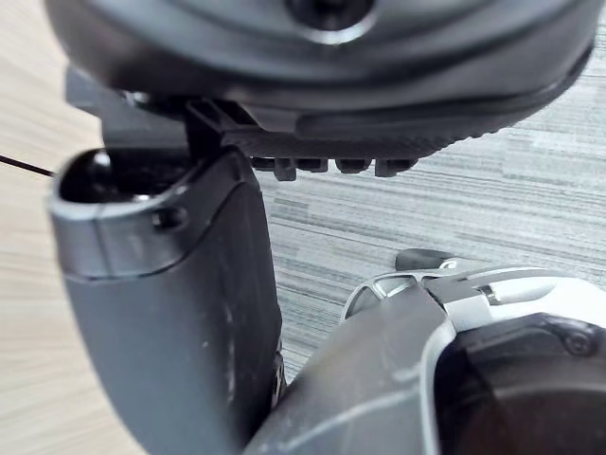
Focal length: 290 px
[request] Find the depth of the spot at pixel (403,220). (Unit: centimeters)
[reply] 60.5
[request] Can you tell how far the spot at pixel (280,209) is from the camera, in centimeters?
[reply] 68.5
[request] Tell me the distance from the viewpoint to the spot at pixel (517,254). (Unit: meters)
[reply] 0.541
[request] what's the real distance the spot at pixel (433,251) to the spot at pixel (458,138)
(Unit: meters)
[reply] 0.557
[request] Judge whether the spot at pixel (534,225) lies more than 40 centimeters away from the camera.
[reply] yes
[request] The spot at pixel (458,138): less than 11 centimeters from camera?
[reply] yes
